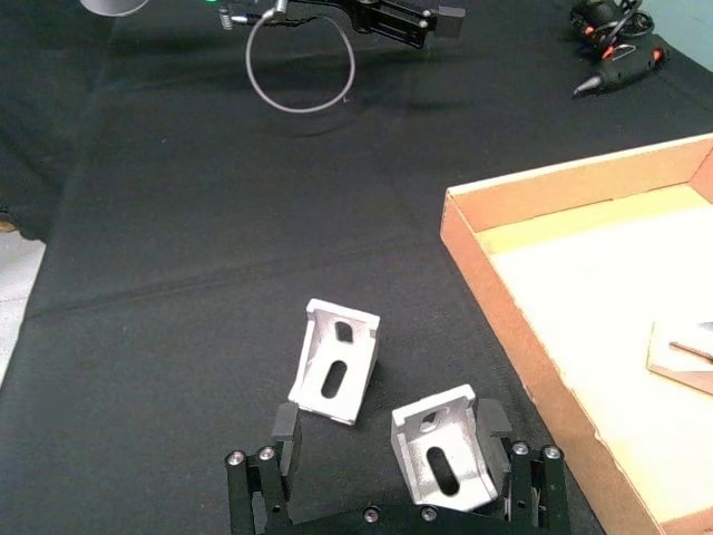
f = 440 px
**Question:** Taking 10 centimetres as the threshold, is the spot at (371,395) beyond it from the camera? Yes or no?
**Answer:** yes

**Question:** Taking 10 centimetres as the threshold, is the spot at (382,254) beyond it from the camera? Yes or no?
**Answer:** yes

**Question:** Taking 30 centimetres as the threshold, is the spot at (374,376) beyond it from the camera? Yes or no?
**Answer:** no

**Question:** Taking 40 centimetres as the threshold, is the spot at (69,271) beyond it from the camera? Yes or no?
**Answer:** no

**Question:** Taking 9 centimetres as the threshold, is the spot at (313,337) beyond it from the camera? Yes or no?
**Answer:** yes

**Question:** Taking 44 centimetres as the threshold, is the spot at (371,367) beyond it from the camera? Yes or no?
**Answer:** no

